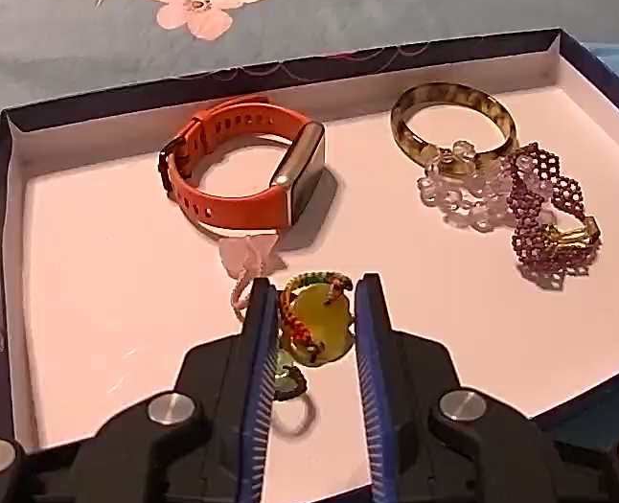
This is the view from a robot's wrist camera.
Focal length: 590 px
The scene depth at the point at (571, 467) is 78 mm.
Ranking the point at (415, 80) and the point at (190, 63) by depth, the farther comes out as the point at (190, 63).
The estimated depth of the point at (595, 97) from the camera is 290 mm.
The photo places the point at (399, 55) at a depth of 278 mm.
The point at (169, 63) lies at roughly 421 mm from the camera.
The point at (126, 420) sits 82 mm from the camera.
